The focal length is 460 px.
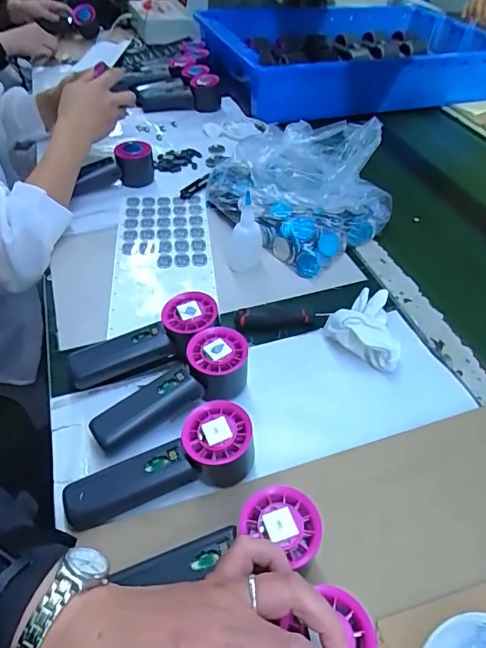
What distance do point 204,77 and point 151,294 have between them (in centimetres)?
59.5

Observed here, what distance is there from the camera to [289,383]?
0.472 metres

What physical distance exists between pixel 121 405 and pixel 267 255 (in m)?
0.302

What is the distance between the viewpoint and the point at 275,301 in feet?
1.848

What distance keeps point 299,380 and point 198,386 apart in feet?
0.369

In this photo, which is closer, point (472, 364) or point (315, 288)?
point (472, 364)

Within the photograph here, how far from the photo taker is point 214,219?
0.679m

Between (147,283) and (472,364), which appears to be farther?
(147,283)

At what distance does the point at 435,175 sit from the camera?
2.846ft

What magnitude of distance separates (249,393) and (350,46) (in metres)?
1.100

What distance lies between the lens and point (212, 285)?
58.0 centimetres

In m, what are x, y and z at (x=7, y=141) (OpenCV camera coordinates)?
(-0.423, -0.328, 0.833)

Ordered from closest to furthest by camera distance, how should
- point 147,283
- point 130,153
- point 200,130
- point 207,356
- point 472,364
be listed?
point 207,356 → point 472,364 → point 147,283 → point 130,153 → point 200,130

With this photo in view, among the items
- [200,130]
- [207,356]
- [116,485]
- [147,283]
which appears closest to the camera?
[116,485]

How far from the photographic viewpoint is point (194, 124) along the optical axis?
2.977ft

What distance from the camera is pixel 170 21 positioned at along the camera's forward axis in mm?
1220

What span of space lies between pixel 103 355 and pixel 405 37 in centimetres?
123.1

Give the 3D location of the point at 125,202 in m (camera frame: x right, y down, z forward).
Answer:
(-0.180, -0.186, 0.710)

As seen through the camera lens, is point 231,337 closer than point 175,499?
No

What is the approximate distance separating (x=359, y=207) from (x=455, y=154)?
22.49 inches

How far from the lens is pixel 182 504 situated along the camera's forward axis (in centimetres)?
38.4

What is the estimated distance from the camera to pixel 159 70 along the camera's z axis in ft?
3.362

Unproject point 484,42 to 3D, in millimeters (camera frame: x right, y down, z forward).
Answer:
(560, -653, 1076)
